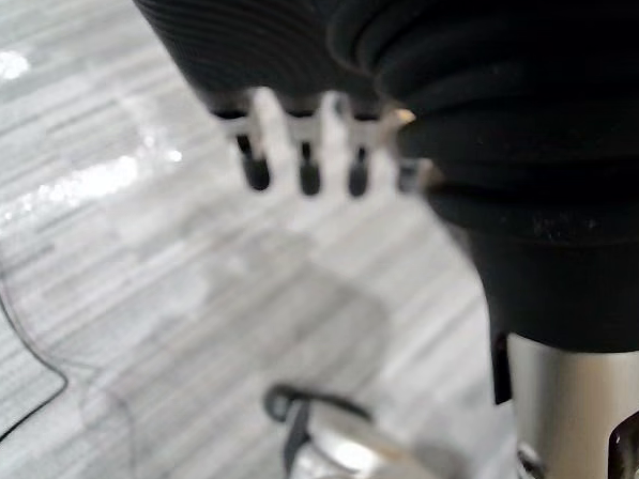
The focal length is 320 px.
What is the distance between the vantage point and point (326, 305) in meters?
0.58

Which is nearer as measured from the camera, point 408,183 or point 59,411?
point 408,183

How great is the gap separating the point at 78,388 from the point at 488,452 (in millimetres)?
682

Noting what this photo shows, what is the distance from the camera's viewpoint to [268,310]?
0.56m

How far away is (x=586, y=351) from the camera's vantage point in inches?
2.48

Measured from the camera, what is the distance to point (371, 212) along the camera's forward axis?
2.128ft

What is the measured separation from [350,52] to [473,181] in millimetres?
38

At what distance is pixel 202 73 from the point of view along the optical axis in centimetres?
9.6

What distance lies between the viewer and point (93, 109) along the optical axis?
1.948ft

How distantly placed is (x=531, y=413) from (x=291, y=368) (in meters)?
0.51

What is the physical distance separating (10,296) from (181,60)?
59.7 centimetres

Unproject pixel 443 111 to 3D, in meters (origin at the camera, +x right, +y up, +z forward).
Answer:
(0.023, 0.024, 0.063)

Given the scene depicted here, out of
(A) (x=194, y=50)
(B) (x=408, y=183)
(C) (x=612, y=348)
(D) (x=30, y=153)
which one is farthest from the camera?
(D) (x=30, y=153)

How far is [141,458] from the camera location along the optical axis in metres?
0.47

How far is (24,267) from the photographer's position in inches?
19.87

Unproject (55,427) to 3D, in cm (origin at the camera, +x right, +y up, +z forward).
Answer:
(-37.9, -27.0, 46.1)

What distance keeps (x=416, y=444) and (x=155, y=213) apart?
59.7 cm

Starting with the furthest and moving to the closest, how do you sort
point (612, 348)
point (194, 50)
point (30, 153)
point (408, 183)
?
point (30, 153), point (408, 183), point (194, 50), point (612, 348)

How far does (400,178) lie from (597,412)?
0.10 meters

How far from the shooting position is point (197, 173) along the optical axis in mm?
599

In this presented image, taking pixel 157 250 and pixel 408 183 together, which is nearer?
pixel 408 183

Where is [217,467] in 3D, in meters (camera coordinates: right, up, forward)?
(-0.154, -0.349, 0.485)

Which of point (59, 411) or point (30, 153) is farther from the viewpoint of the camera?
point (30, 153)
